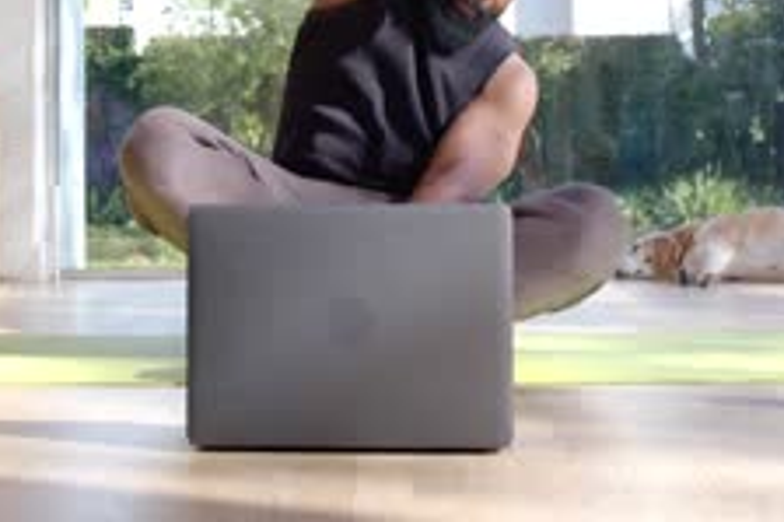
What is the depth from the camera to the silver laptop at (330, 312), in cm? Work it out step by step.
Edge pixels: (186, 326), (514, 326)
Actual size parallel to the image plane ≈ 30.0 cm
Apparent size = 514 - 186 = 328 px
Focal length ≈ 1650 px
Depth = focal length * actual size / apparent size = 1650 * 30.0 / 328 = 150.9 cm
